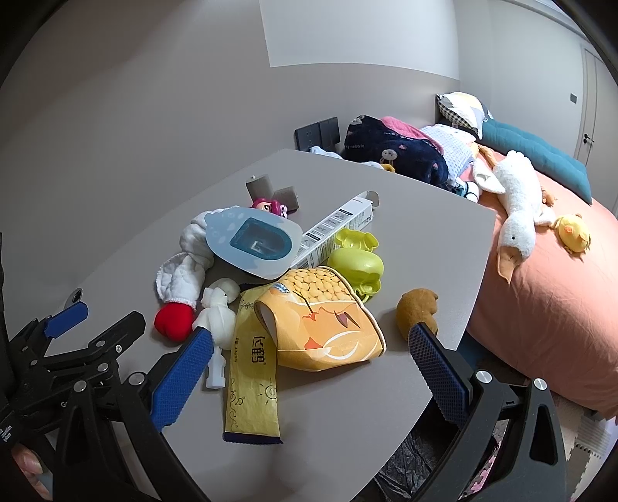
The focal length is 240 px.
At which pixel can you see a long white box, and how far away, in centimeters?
(338, 225), 25.9 centimeters

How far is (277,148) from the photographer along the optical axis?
53.5 cm

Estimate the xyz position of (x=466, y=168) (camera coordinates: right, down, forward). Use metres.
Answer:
(0.638, -0.376, 0.762)

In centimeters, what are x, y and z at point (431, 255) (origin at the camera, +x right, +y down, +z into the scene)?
(14.0, -0.6, 24.8)

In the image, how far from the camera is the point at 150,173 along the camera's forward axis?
1.109 feet

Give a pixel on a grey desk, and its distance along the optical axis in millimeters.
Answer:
(347,424), 143 millimeters

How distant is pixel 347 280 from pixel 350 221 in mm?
78

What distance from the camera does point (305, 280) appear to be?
18.2 centimetres

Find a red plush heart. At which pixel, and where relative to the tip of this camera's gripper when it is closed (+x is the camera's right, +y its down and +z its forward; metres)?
(172, 318), offset (-0.135, 0.020, 0.069)

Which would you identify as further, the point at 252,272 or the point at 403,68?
the point at 403,68

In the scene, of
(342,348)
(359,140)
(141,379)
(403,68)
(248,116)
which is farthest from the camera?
(403,68)

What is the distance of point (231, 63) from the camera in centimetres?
33.1

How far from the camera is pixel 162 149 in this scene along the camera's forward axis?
0.334 meters

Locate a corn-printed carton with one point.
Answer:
(328, 320)

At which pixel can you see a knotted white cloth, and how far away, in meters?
(181, 274), 0.234 meters

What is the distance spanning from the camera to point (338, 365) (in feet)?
0.487

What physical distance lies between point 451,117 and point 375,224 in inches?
65.07

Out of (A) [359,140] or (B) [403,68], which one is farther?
(B) [403,68]

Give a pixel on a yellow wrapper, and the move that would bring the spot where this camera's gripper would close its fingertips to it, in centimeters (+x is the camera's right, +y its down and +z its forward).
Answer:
(251,382), offset (-4.5, 5.5, 2.8)

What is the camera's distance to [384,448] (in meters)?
0.126

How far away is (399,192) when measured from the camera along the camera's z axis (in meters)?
0.344

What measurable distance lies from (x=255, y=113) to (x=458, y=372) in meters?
0.550

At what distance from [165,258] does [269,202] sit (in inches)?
6.89
